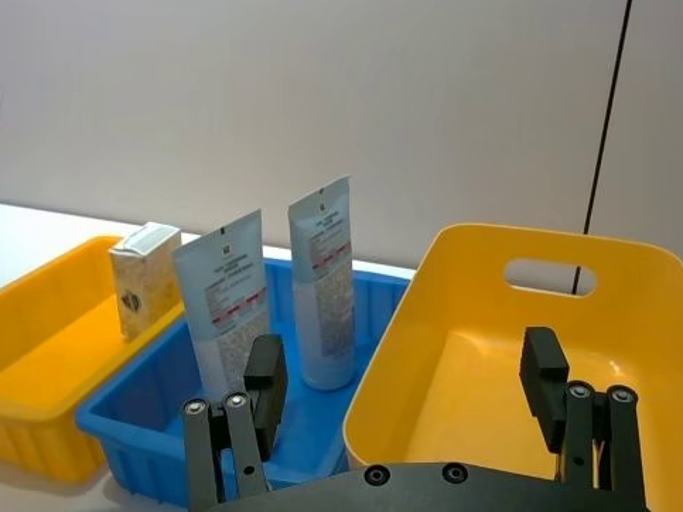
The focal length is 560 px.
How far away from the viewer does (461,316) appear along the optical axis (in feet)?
1.419

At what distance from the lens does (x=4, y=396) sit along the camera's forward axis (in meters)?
0.478

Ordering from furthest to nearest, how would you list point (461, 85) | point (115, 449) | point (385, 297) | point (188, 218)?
point (188, 218) > point (461, 85) > point (385, 297) > point (115, 449)

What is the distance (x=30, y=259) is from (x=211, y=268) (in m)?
0.486

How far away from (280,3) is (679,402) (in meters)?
0.524

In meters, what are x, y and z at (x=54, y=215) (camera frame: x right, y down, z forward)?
(-0.411, -0.057, 0.829)

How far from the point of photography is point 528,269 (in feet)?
1.990

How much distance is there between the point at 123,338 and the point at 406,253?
0.325m

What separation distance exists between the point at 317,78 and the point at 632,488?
0.560m

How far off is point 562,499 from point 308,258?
0.297 metres

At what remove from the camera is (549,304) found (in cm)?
40.3

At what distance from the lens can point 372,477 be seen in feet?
0.394

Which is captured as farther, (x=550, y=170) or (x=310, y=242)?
(x=550, y=170)

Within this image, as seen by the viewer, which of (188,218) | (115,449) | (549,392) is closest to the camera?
(549,392)

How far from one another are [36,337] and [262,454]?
46.2 centimetres

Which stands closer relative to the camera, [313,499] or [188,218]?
[313,499]

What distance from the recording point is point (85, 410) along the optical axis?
1.173 ft

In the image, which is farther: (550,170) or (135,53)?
(135,53)

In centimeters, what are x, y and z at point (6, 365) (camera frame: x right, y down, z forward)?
(-29.7, 9.8, 50.8)

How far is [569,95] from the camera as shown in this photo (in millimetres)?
533

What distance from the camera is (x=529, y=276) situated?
61.1 cm

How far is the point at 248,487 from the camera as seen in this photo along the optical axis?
13.5 centimetres

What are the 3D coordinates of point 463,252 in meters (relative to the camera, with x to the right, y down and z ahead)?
(0.091, -0.002, 0.409)
